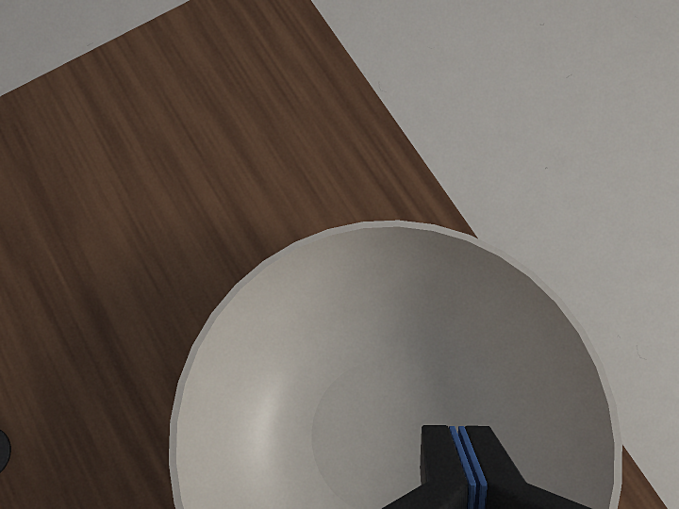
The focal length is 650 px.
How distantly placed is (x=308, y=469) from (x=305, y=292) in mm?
83

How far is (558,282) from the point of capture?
1.088 feet

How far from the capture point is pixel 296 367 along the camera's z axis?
31.4 centimetres

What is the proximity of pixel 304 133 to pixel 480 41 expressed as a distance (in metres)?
0.115

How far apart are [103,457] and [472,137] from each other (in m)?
0.250

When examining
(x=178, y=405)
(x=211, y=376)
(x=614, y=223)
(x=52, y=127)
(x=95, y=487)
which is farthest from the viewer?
(x=52, y=127)

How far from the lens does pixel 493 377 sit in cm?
30.8

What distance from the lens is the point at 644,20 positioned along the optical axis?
1.229 ft

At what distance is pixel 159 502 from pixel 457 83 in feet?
0.877

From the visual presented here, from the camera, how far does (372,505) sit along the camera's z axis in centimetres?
29.9

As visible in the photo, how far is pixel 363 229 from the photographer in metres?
0.284

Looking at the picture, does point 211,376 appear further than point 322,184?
No

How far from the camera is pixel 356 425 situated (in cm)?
31.0

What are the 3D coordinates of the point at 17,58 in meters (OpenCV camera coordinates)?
(-0.187, -0.114, 0.379)

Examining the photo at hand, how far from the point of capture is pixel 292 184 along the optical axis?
0.351 meters

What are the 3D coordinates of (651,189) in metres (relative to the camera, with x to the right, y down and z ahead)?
(0.165, -0.034, 0.345)

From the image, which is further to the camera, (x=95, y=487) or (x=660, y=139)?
(x=660, y=139)
